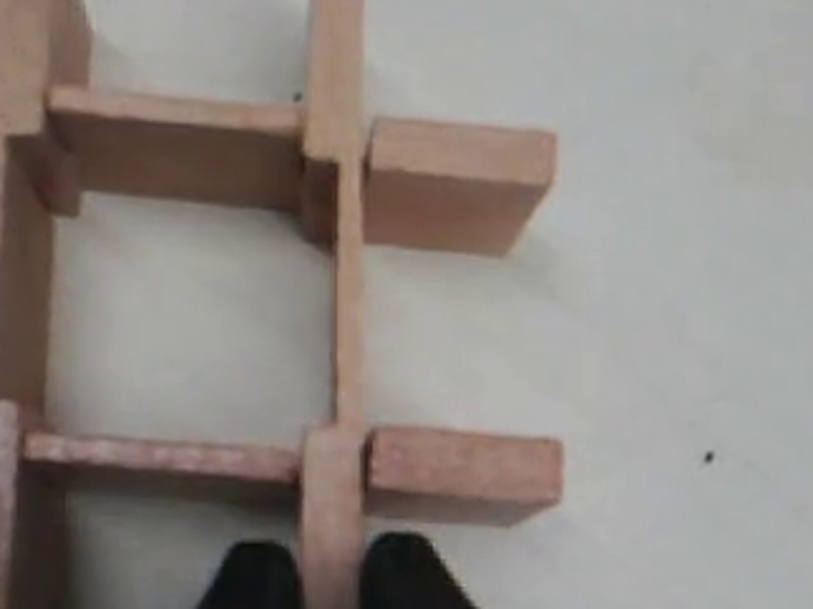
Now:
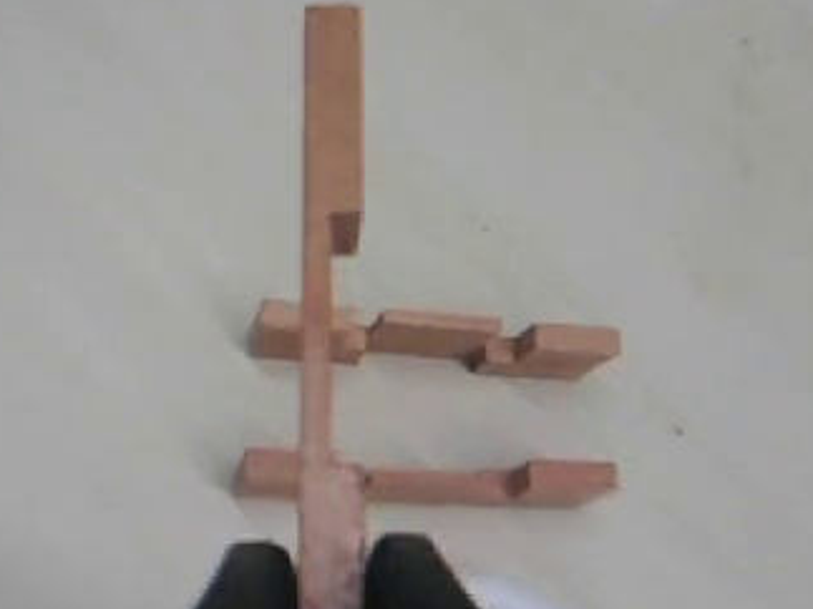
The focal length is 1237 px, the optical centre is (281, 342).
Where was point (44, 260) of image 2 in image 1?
out of view
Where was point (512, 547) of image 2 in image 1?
out of view
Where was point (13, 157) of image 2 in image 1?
out of view
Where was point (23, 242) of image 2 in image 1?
out of view
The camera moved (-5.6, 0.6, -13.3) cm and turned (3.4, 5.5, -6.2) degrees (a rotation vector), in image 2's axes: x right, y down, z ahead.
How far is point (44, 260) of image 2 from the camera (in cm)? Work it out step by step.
In image 1: out of view, so can't triangulate
Depth by eye ~ 26.5 cm
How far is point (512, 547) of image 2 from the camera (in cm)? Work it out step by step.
In image 1: out of view, so can't triangulate
Depth by eye ~ 26.2 cm
